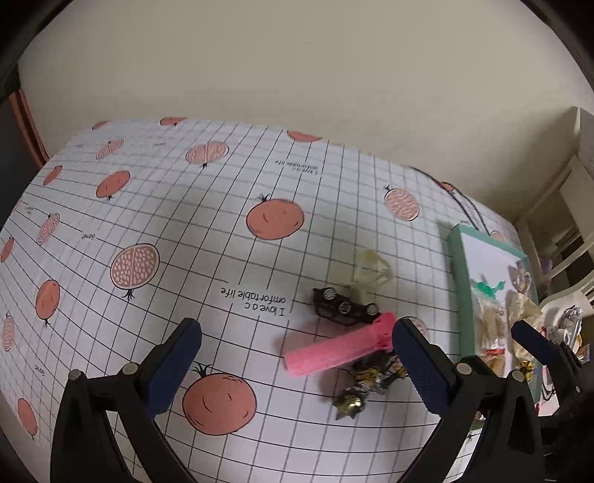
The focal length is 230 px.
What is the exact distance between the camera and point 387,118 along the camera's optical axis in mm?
369

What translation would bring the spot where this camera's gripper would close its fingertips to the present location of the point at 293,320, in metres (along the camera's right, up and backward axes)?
(-0.003, -0.029, -0.087)

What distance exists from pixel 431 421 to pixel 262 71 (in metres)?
0.611

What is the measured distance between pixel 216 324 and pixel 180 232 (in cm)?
12.1

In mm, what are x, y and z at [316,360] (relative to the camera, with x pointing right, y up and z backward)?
(17, -87, -175)

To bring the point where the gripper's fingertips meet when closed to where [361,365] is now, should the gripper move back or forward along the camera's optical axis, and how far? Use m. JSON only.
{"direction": "forward", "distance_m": 0.054}

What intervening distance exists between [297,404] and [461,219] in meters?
0.399

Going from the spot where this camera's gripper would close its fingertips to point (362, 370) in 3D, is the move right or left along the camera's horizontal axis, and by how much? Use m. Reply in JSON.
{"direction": "right", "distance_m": 0.059}

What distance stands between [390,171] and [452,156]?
193 millimetres

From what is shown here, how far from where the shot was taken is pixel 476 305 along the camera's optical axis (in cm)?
21.9

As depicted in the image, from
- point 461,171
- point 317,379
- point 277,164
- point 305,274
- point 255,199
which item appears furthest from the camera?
point 461,171

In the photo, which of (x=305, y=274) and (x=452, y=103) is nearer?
(x=305, y=274)

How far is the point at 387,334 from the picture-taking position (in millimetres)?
180

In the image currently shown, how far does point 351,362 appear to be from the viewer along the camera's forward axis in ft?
0.661

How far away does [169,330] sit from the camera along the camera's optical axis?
19.3 centimetres

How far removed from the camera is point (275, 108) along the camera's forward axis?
1.315 ft

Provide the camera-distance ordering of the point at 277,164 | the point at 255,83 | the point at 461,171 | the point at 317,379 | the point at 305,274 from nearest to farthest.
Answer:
the point at 317,379 < the point at 305,274 < the point at 277,164 < the point at 255,83 < the point at 461,171

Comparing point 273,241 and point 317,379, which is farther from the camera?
point 273,241

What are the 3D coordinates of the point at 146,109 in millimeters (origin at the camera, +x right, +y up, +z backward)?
(-390, 381, -405)

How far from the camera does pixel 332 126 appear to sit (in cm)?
41.5

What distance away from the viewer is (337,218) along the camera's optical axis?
0.946 ft

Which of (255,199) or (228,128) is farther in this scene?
(228,128)

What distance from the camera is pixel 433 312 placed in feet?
0.786

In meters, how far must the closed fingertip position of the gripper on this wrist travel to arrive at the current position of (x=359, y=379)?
0.103

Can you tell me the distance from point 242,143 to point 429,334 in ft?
1.293

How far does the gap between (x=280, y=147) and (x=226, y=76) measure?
0.224 metres

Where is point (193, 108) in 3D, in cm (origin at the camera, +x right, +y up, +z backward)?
(-23.8, 34.2, -40.9)
